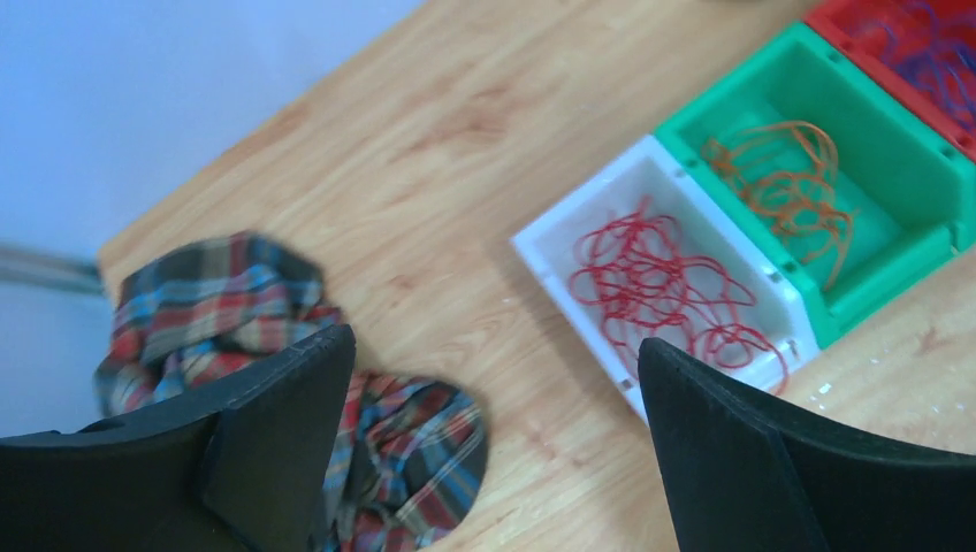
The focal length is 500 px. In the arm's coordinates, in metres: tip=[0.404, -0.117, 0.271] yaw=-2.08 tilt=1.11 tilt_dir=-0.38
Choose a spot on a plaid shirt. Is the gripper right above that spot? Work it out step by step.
Plaid shirt: at (221, 301)
Going straight down, the gripper lands at: (584, 375)
Offset right in the image ≈ -0.298 m
Offset up in the image ≈ 0.057 m
Image right, in the arm's axes = (cos(yaw), sin(yaw)) = (cos(-2.08), sin(-2.08)) = (-0.487, -0.873)
Image up, in the arm's axes = (-sin(yaw), cos(yaw)) = (0.873, -0.487)
Move = offset right × image right + offset up × image up = -0.298 × (-0.487, -0.873) + 0.057 × (0.873, -0.487) = (0.195, 0.232) m
New position = tip + move = (0.404, -0.117) + (0.195, 0.232) = (0.599, 0.115) m
Distance to move = √(0.195² + 0.232²) = 0.303 m
Lined up (within 0.02 m)? 0.303 ≥ 0.02, so no
